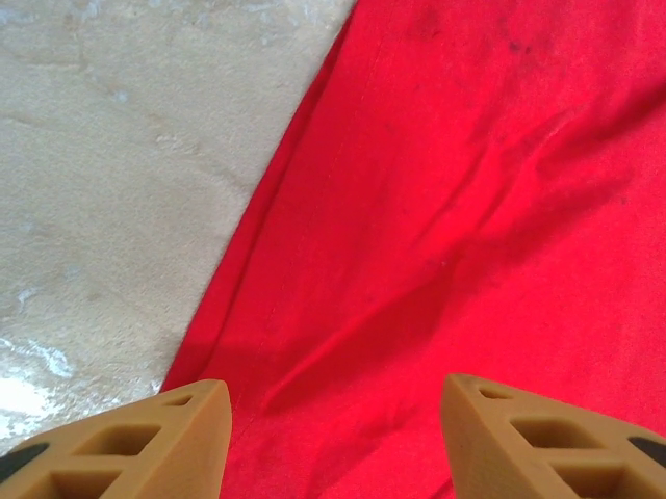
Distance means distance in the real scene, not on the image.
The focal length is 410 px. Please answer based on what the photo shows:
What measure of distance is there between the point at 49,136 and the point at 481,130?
0.142m

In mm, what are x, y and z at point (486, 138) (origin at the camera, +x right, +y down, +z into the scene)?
(61, -42, 155)

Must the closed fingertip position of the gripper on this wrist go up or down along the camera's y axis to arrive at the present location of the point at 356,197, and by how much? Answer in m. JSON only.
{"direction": "up", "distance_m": 0.051}

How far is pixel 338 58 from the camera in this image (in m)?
0.132

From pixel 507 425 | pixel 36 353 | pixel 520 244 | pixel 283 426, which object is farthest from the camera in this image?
pixel 520 244

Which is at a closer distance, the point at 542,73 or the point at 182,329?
the point at 182,329

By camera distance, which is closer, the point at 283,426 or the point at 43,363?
the point at 43,363

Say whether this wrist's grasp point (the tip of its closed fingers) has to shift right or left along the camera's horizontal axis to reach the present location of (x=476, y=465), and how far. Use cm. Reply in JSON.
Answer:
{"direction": "right", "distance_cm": 2.6}

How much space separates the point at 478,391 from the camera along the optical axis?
81mm

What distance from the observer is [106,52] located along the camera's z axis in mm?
112

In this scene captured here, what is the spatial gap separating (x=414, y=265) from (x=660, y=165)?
0.147 meters

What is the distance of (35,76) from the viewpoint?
0.107 m

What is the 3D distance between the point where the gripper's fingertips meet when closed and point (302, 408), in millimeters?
49

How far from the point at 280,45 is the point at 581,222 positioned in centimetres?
14.7

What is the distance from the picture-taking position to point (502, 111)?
0.159m

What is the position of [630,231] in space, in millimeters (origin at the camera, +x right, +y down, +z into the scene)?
(143, -7, 190)

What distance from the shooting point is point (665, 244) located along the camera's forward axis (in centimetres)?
19.9

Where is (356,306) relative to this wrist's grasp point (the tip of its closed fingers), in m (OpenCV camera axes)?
(0.009, -0.014, 0.045)

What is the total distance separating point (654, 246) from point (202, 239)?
211mm

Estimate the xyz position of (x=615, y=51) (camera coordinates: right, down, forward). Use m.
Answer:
(0.130, -0.089, 0.183)

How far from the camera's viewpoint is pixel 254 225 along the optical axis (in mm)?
128

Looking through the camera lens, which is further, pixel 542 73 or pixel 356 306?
pixel 542 73

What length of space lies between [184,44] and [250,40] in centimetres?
2.0

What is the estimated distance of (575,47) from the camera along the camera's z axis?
174mm

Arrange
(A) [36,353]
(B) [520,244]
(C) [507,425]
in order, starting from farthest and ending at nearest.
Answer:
(B) [520,244] → (A) [36,353] → (C) [507,425]

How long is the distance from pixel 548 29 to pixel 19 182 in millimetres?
199

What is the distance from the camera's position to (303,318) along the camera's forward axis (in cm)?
13.2
